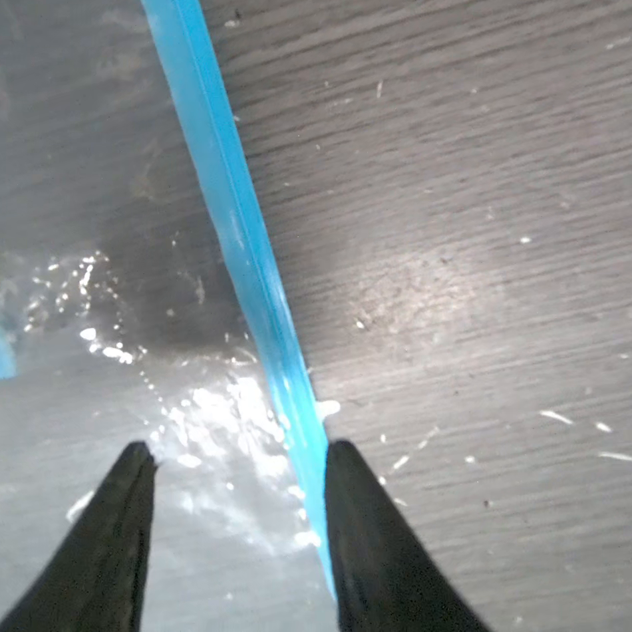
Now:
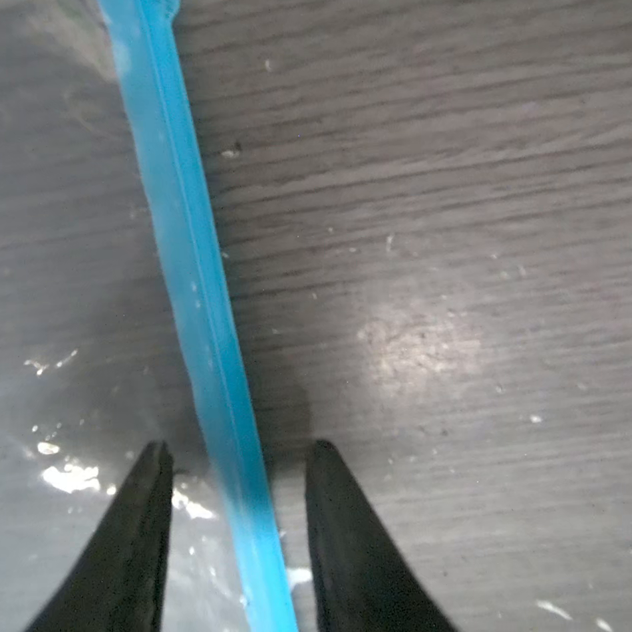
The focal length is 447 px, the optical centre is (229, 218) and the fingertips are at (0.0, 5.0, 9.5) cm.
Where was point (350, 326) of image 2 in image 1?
[351, 171]
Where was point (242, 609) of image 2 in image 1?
[281, 438]
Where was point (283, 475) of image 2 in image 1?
[306, 317]
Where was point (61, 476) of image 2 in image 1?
[114, 340]
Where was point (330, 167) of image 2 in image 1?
[321, 25]
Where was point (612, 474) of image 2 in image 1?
[598, 284]
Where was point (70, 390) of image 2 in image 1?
[115, 258]
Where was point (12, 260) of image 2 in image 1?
[53, 145]
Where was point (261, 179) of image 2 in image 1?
[261, 44]
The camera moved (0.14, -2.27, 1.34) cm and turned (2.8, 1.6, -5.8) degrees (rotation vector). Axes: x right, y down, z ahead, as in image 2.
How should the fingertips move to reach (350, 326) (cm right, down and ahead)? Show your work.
Same point in image 1: (351, 171)
Lens distortion: small, but non-square pixels can throw off triangulation
Depth ≈ 9.0 cm
Right of the camera ≈ 2.4 cm
Down from the camera ≈ 2.0 cm
Offset = (right, down, depth) - fingertips = (2.4, 2.0, 9.0) - (0.0, 5.0, 9.5) = (2.4, -3.0, -0.5) cm
Between the fingers? no
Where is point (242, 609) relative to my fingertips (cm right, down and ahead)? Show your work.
Same point in image 1: (281, 438)
Lens distortion: small
Corrected for the turn = (281, 438) rotated by (-2.8, -1.6, 5.8) degrees = (245, 469)
Disparity in y = 469 - 609 = -140 px
Pixels from centre = 469 - 218 = 251 px
Depth = (focal length × move down - pixels from centre × move ahead) / disparity = (447 × (-2.27) - 251 × 1.34) / (-140) = (-1014.69 - 336.34) / (-140) = -1351.03 / (-140) = 9.7 cm
Right of the camera ≈ 0.3 cm
Down from the camera ≈ 7.9 cm
Offset = (right, down, depth) - fingertips = (0.3, 7.9, 9.7) - (0.0, 5.0, 9.5) = (0.3, 2.9, 0.2) cm
Between the fingers? no
